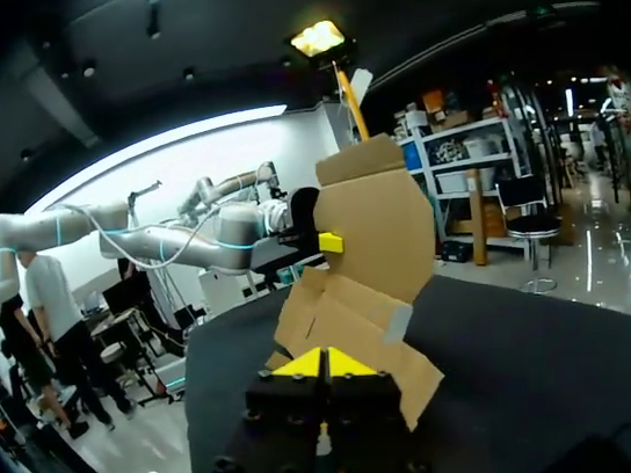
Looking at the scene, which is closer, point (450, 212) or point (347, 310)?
point (347, 310)

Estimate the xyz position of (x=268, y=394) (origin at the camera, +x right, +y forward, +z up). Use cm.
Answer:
(-1.6, 6.5, -5.1)

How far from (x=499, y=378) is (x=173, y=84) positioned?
12.392 feet

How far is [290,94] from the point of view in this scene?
3.345 metres

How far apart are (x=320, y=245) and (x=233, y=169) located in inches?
123.22

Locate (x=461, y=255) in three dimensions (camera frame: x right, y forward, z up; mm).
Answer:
(1550, 2256, -179)

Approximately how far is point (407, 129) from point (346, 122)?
3.942 ft

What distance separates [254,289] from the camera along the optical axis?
8.041 feet

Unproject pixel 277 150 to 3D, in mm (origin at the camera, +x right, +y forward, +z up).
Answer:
(-559, 3427, 1288)

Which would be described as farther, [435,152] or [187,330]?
[435,152]

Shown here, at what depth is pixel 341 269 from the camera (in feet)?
1.210

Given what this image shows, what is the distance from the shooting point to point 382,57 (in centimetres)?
266.6

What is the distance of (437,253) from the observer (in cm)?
254.0

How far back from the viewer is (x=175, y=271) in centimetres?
273.9

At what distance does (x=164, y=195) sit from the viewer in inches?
106.57

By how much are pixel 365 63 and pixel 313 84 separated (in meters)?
0.999

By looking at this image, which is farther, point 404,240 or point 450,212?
point 450,212

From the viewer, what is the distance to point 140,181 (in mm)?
2565

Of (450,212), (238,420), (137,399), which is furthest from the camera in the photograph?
(450,212)

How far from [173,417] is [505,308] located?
193.4 cm

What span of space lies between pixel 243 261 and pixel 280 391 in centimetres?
51.9

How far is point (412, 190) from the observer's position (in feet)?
0.718

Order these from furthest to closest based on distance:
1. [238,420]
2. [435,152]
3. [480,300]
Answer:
[435,152] > [480,300] > [238,420]
